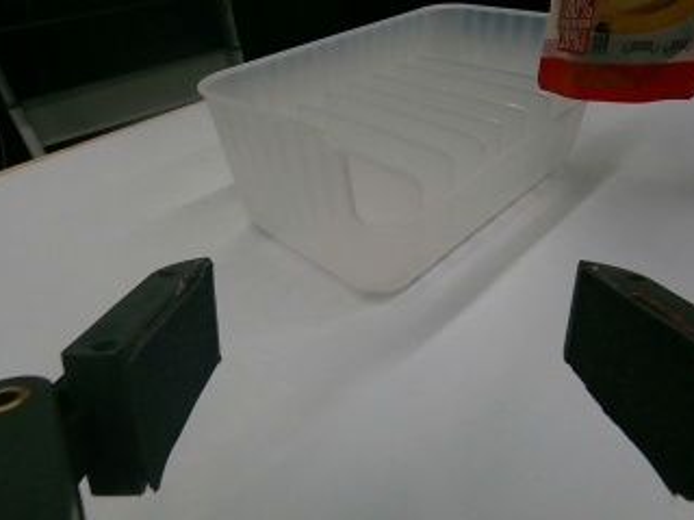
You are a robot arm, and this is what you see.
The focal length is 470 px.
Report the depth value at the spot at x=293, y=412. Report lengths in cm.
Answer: It's roughly 20.0 cm from the lens.
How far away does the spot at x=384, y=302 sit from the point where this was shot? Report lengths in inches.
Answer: 9.8 in.
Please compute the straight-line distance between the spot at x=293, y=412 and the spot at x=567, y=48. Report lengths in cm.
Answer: Roughly 24.7 cm.
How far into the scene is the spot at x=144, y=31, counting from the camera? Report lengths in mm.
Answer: 1581 mm from the camera.
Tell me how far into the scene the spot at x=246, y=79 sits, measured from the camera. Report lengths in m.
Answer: It's 0.278 m away.
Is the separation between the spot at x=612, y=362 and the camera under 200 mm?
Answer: Yep
